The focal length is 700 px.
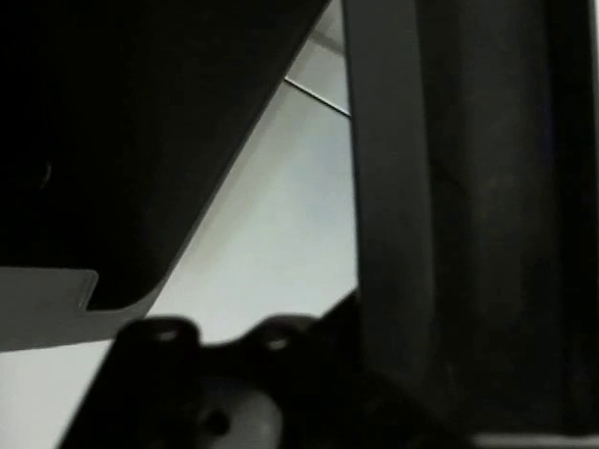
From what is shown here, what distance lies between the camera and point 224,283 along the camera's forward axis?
2.427 feet

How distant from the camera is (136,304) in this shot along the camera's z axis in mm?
643

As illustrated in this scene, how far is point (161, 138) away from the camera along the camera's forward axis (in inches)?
25.79

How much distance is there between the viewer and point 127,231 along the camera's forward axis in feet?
2.163

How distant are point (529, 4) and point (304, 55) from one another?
0.614 metres

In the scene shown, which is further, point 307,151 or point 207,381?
point 307,151

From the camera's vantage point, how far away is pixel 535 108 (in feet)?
0.493

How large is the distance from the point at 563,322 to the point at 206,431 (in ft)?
0.286

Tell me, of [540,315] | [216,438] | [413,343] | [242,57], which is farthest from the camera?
[242,57]

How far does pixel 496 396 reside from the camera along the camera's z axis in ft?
0.485

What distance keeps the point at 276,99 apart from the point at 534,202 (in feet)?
2.010

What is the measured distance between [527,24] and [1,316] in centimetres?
44.5

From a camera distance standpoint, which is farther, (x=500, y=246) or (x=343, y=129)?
(x=343, y=129)

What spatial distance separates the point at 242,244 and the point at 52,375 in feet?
0.815

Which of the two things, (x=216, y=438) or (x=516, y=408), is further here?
(x=516, y=408)

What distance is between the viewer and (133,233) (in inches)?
25.92

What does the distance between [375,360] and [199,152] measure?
56.6cm

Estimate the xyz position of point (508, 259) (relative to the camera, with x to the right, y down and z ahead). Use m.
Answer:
(0.046, 0.008, 0.150)

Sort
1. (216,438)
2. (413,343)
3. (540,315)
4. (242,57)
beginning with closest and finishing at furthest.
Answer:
(216,438) < (413,343) < (540,315) < (242,57)

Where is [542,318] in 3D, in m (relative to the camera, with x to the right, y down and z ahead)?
(0.053, 0.021, 0.149)

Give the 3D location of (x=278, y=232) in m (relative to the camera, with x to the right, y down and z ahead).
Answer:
(-0.021, 0.008, 0.727)

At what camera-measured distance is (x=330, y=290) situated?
2.313 ft

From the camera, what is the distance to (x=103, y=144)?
0.652m
